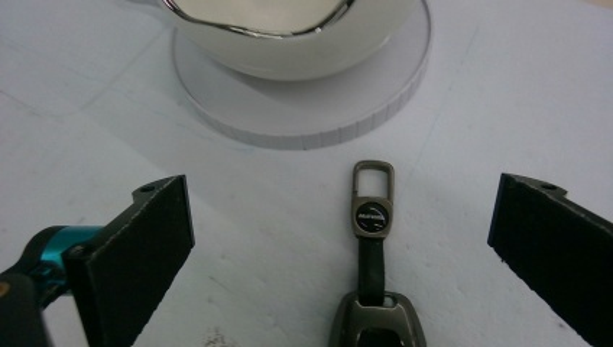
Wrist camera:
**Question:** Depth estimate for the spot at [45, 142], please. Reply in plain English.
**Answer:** The range from the camera to the spot at [45, 142] is 19.9 cm.

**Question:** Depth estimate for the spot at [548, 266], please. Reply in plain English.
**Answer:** The range from the camera to the spot at [548, 266] is 7.6 cm.

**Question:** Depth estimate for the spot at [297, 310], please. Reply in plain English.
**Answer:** The range from the camera to the spot at [297, 310] is 14.9 cm.

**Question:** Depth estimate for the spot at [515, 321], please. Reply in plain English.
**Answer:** The range from the camera to the spot at [515, 321] is 13.9 cm.

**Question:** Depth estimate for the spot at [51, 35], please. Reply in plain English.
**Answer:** The range from the camera to the spot at [51, 35] is 23.8 cm.

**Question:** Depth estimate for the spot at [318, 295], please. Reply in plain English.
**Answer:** The range from the camera to the spot at [318, 295] is 15.1 cm.

